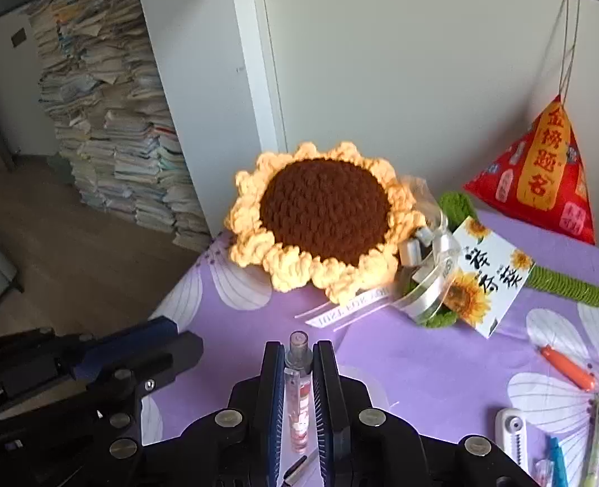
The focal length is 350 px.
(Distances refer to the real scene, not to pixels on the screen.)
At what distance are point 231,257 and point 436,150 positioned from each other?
443 millimetres

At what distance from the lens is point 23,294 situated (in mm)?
1104

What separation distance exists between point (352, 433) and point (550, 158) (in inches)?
18.64

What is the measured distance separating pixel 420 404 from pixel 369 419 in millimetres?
202

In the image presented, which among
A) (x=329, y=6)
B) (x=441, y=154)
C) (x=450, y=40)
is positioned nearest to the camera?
(x=450, y=40)

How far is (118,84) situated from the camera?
0.837m

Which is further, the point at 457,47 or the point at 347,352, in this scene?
the point at 457,47

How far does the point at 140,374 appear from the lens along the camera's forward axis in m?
0.120

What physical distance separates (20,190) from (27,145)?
659 millimetres

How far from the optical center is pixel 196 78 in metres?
0.612

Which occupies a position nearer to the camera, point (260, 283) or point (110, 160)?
point (260, 283)

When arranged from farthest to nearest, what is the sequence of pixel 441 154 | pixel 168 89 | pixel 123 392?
1. pixel 168 89
2. pixel 441 154
3. pixel 123 392

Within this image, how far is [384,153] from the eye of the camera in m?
0.630

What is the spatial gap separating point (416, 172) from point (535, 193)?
0.264 metres

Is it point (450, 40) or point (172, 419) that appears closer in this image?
point (172, 419)

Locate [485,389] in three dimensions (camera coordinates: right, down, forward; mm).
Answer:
(156, 120, 239)

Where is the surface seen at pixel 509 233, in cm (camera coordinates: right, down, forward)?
(25.0, -1.5, 35.7)

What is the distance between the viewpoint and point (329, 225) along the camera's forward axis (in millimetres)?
307

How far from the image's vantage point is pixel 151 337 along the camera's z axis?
15.1 centimetres

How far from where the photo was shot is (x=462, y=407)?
233 millimetres

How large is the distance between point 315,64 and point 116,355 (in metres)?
0.580

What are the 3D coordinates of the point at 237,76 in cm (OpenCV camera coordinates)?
(-11.2, -30.7, 57.5)

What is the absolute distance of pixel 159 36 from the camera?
566mm
